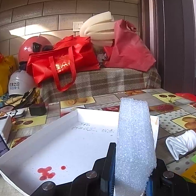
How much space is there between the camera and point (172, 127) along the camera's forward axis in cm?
36.1

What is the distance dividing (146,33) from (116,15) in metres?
0.322

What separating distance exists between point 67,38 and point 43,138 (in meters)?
0.686

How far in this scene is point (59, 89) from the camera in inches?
30.21

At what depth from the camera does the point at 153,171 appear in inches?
2.93

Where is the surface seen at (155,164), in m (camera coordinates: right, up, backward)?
(0.033, -0.039, -0.074)

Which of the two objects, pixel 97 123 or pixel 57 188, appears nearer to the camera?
pixel 57 188

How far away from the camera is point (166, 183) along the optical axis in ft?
0.206

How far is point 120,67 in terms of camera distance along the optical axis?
84.6 centimetres

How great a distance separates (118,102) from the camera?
0.611m

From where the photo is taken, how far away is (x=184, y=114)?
16.77 inches

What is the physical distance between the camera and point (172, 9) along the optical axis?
775mm

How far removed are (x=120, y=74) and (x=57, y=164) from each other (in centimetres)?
66.6

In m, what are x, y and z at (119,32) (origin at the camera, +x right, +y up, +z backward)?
(0.110, 0.385, -0.779)

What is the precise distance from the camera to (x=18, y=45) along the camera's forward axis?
0.971m

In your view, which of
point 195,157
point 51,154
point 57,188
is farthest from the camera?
point 51,154

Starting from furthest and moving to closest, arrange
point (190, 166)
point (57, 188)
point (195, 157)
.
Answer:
point (190, 166) > point (195, 157) > point (57, 188)

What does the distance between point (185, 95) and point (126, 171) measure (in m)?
0.955

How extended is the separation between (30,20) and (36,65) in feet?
1.726

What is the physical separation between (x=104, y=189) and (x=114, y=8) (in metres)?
1.296

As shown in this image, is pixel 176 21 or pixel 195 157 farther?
pixel 176 21

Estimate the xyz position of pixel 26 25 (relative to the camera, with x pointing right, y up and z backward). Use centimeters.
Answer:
(-59.1, 57.8, -95.0)

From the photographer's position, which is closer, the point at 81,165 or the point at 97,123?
the point at 81,165
